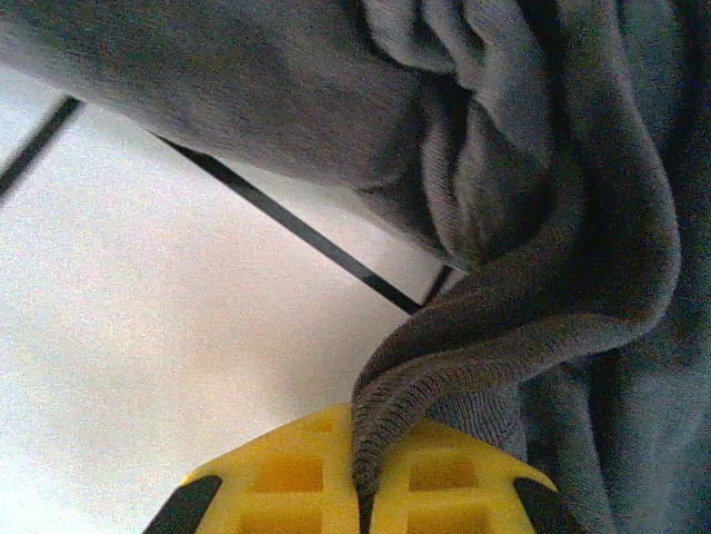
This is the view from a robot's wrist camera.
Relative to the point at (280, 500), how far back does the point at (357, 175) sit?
1.8 inches

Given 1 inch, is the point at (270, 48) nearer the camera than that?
no

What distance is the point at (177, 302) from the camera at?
4.1 inches

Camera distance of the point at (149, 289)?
4.0 inches

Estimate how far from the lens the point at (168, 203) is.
4.0 inches

